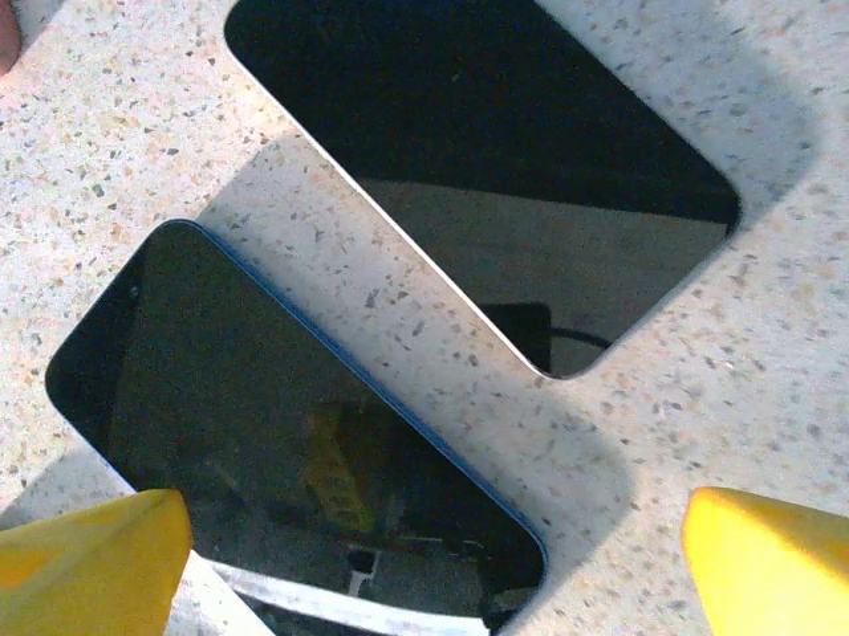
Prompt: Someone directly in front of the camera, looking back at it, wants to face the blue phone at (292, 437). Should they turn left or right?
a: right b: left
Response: a

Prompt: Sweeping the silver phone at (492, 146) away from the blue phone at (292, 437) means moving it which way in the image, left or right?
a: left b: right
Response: b

